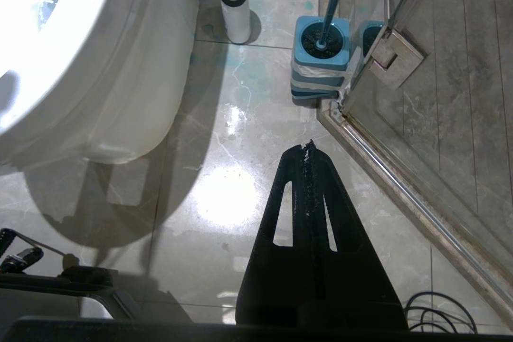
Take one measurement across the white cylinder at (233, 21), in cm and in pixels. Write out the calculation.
Actual size ≈ 5.5 cm
Endpoints: (224, 22), (249, 20)
Apparent size = √((249 − 224)² + (22 − 20)²) = 25 px
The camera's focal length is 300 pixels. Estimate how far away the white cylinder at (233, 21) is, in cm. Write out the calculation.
Distance = focal length × actual size ÷ apparent size = 300 × 5.5 ÷ 25 = 66.0 cm
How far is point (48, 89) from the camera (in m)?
0.244
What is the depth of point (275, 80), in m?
0.701
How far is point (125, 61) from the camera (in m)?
0.329
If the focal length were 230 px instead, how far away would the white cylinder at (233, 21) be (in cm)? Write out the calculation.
Distance = focal length × actual size ÷ apparent size = 230 × 5.5 ÷ 25 = 50.6 cm
